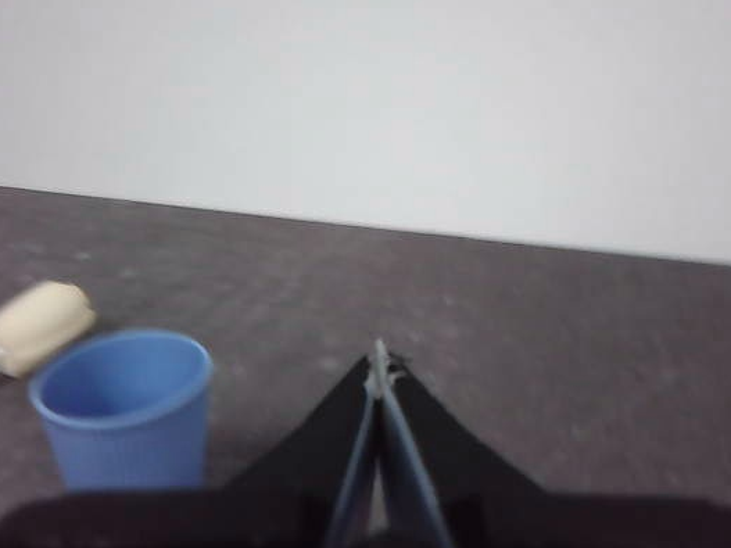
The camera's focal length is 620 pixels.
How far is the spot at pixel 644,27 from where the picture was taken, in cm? About 64.2 cm.
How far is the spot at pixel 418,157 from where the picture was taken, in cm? About 76.7 cm.
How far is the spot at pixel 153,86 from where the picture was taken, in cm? About 81.8 cm.
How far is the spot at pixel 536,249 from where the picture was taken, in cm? About 76.1 cm.
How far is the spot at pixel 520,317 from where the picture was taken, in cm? About 60.1 cm.
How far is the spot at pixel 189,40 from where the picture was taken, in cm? About 77.9 cm.
